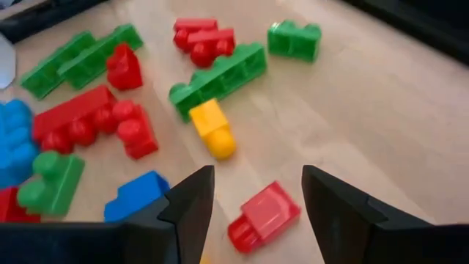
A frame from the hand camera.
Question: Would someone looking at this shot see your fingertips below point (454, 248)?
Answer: No.

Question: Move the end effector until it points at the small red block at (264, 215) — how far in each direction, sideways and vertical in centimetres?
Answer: Right by 1.1 cm / down by 6.7 cm.

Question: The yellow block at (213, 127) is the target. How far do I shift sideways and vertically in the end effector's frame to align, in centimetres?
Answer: Left by 3.2 cm / down by 2.2 cm.

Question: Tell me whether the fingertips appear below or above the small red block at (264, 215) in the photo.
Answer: Above.

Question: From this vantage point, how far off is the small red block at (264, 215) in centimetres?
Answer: 18.1 cm.

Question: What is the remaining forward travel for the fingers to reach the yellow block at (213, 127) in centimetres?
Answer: 12.4 cm.

